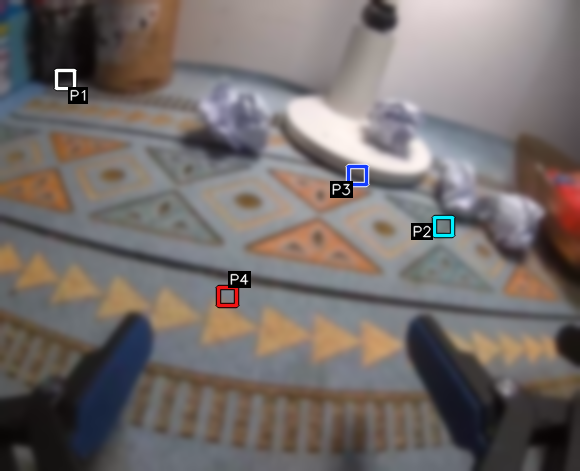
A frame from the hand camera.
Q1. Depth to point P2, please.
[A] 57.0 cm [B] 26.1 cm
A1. [B] 26.1 cm

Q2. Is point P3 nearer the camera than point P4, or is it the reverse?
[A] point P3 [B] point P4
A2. [B] point P4

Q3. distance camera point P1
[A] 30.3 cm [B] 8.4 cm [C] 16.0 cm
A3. [A] 30.3 cm

